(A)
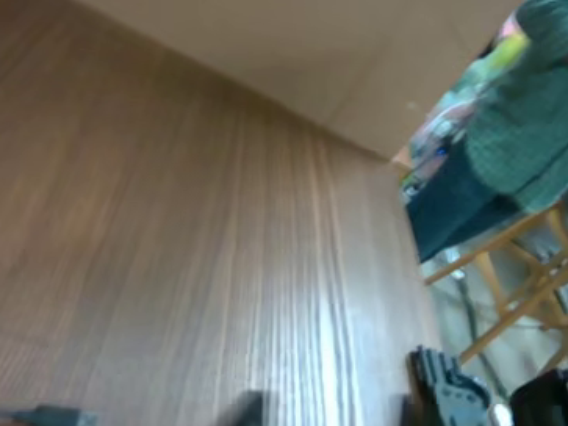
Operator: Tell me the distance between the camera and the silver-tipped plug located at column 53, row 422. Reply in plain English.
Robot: Roughly 33.4 cm.
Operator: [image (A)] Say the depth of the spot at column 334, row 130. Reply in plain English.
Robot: Somewhere near 80.0 cm.
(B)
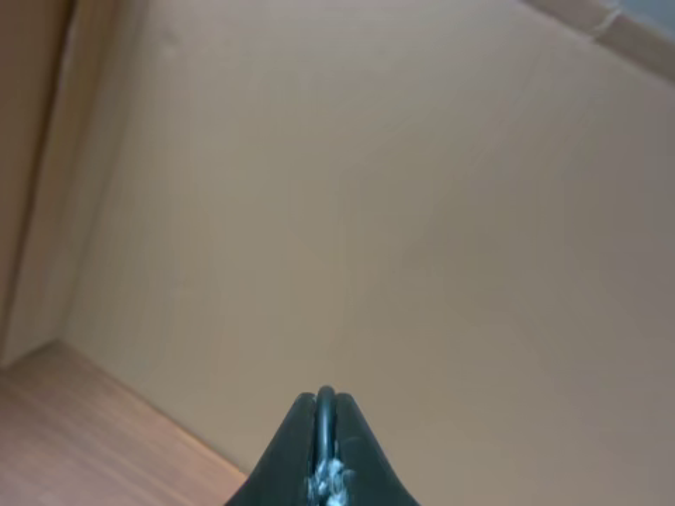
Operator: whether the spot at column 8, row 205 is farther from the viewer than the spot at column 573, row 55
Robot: Yes
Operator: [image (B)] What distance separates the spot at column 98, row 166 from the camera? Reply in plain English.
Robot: About 64.0 cm.
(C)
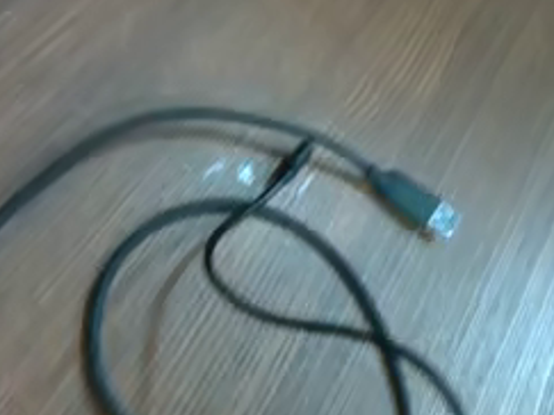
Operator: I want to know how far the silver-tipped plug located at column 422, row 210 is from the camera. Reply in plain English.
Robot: Around 32.9 cm.
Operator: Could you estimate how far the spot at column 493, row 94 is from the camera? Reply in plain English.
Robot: Roughly 39.2 cm.
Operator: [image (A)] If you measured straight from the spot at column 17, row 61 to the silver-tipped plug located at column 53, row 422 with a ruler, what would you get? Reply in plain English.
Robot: I get 37.7 cm.
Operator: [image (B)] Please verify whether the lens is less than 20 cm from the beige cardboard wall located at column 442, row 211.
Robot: No
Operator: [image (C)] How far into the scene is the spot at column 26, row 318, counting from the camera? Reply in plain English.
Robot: Depth: 25.0 cm.
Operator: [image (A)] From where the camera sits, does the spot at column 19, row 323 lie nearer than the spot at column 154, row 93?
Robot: Yes
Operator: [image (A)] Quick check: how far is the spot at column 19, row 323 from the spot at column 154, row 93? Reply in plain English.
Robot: Just about 34.4 cm.
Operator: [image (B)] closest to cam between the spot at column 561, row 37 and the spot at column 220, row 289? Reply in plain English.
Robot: The spot at column 561, row 37 is nearer the lens.
